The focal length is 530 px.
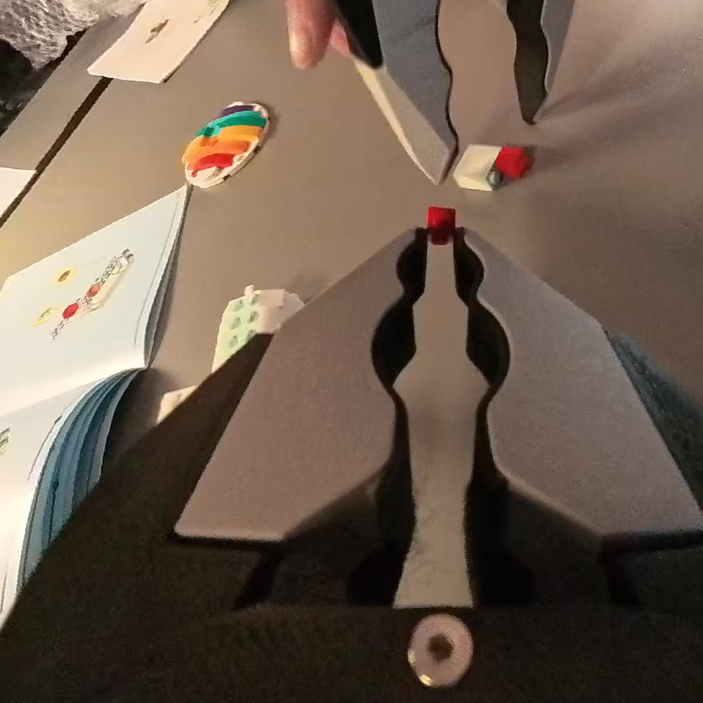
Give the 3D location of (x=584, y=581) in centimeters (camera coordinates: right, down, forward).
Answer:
(2.7, 2.5, 5.9)

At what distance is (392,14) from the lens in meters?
0.130

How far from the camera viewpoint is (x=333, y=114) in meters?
0.286

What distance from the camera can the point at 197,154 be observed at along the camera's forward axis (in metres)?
0.332

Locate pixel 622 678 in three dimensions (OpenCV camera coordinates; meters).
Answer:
(0.025, 0.029, 0.048)

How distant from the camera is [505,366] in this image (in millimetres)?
90

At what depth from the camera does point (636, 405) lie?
0.076 m

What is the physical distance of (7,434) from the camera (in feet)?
0.868

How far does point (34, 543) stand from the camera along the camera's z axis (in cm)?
22.7

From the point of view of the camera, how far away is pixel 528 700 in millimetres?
49

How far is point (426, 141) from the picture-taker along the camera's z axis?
170 millimetres

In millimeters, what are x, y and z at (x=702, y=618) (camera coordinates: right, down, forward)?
(38, 28, 54)
